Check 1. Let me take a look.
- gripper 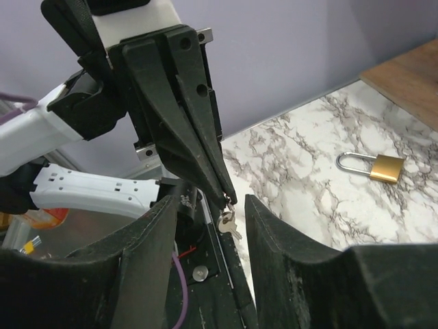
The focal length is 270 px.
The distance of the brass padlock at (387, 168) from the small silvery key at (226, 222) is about 433mm.
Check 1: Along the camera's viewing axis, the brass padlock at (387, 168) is 492mm out.
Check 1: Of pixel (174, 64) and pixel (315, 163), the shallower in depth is pixel (174, 64).
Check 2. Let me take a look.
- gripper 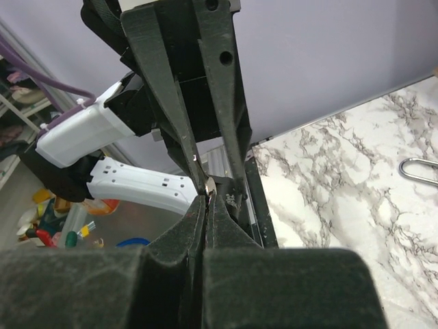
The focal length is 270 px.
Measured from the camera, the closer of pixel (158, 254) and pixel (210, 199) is pixel (158, 254).
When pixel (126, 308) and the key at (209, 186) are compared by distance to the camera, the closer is pixel (126, 308).
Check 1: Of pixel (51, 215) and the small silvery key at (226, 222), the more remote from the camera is pixel (51, 215).
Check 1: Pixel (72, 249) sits 639mm from the camera.
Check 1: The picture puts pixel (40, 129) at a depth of 320mm.
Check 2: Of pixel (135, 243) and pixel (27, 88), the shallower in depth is pixel (135, 243).
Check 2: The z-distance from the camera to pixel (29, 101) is 2109mm.
